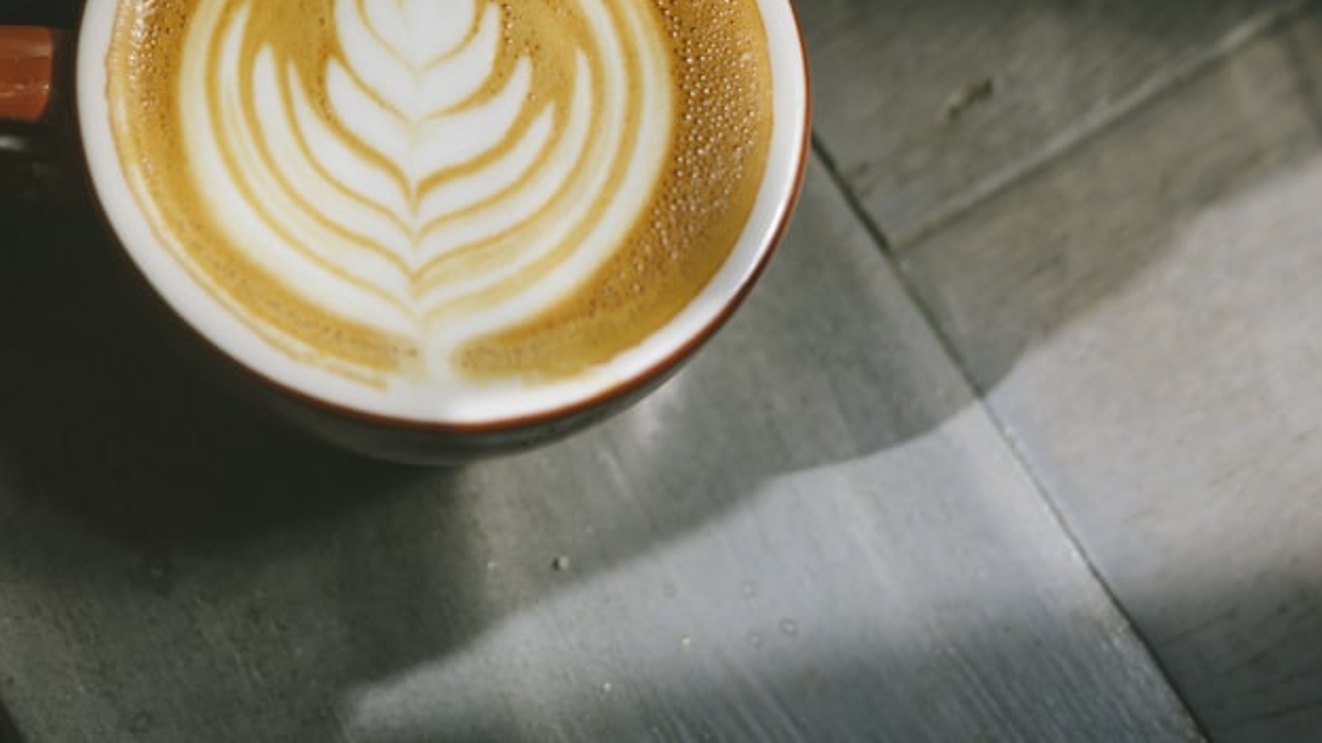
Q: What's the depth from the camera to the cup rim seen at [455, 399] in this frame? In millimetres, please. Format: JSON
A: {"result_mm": 384}
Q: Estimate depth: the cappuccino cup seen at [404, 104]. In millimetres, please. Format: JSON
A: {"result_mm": 403}
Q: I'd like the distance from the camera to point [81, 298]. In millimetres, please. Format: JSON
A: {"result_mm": 445}
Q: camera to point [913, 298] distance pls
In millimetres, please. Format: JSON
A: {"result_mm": 459}
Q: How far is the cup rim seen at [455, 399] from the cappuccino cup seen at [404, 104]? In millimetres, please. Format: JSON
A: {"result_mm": 41}
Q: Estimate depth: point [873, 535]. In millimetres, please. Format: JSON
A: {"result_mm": 443}
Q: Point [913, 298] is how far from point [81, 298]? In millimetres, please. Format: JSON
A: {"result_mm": 123}
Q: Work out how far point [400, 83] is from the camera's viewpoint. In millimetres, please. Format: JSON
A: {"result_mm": 404}
